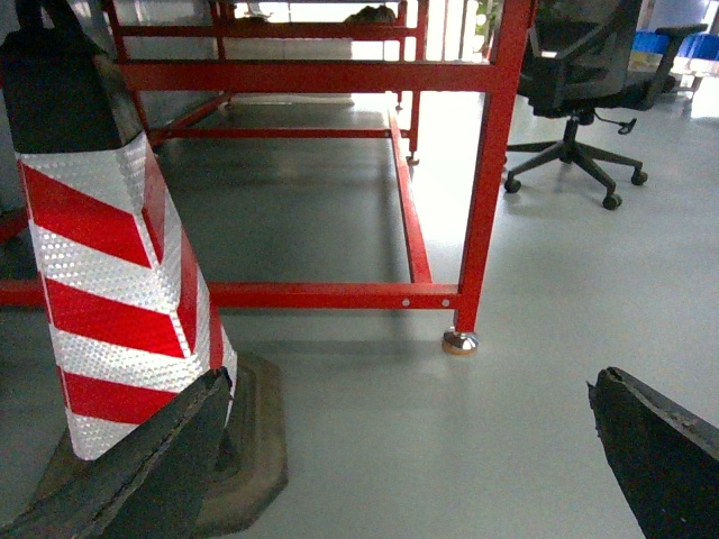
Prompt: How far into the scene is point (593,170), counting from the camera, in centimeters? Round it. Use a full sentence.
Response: From where the picture was taken, point (593,170) is about 173 centimeters away.

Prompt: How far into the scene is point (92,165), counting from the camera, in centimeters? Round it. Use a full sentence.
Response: From where the picture was taken, point (92,165) is about 48 centimeters away.

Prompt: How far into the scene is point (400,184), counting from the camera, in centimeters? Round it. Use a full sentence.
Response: From where the picture was taken, point (400,184) is about 145 centimeters away.

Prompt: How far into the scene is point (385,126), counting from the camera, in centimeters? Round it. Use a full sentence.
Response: From where the picture was taken, point (385,126) is about 264 centimeters away.

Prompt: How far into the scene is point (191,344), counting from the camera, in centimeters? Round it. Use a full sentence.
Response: From where the picture was taken, point (191,344) is about 60 centimeters away.

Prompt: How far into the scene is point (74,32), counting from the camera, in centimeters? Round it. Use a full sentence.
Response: From where the picture was taken, point (74,32) is about 45 centimeters away.

